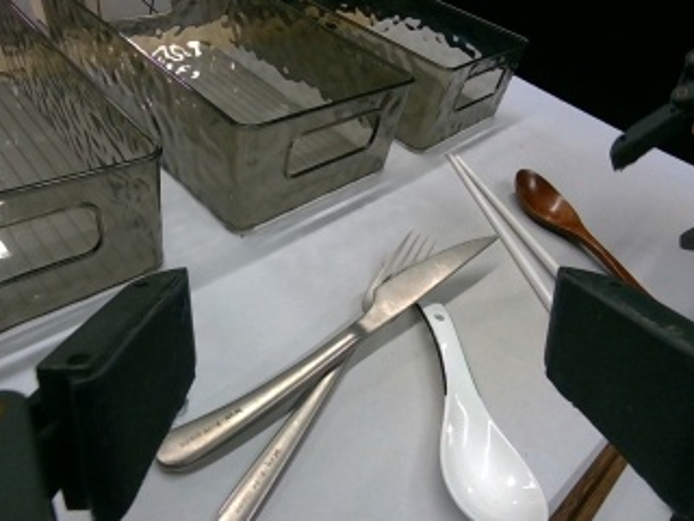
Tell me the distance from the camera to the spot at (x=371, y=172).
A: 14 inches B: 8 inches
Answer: A
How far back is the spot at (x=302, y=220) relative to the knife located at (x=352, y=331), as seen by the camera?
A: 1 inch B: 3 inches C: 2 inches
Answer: B
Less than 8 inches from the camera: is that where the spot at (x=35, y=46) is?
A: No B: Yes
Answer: A
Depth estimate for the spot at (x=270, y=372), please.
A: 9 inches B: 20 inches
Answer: A
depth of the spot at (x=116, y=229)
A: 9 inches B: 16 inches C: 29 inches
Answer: A
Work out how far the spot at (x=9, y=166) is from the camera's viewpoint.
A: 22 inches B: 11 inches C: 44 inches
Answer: B
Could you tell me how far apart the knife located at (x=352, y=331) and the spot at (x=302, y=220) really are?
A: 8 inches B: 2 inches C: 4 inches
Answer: C
